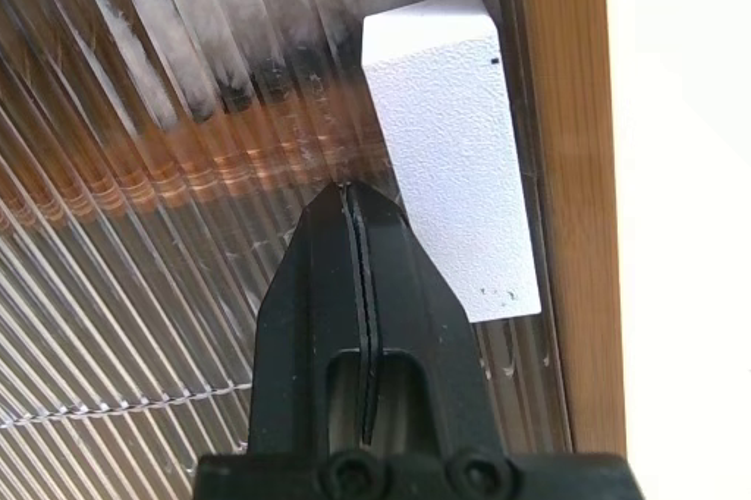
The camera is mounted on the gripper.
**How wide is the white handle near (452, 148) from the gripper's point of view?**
1.8 cm

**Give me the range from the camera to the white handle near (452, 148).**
8.6 cm

